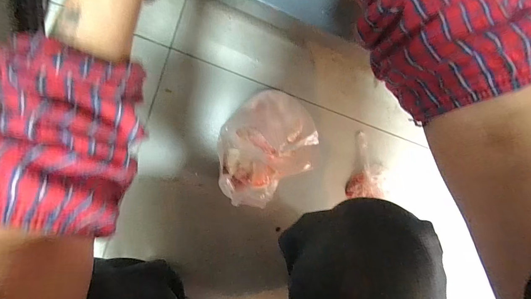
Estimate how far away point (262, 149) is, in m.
0.47
